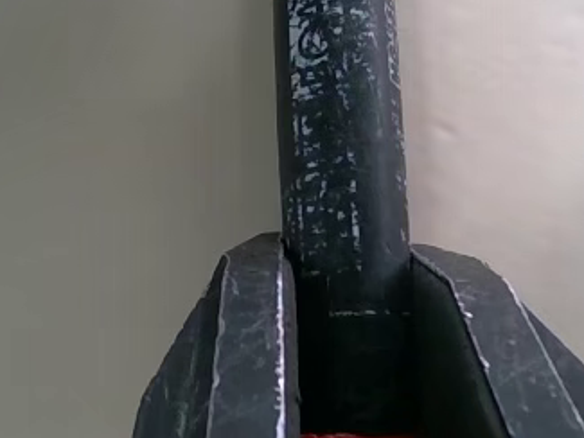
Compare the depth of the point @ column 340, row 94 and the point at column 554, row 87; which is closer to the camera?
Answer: the point @ column 340, row 94
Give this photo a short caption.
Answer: Worn black cylinder between gripper fingers
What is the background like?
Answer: A plain, pale beige-grey surface
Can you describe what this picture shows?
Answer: Two dark, scuffed gripper fingers are on either side of a black cylindrical object with worn white markings, against a plain pale background.
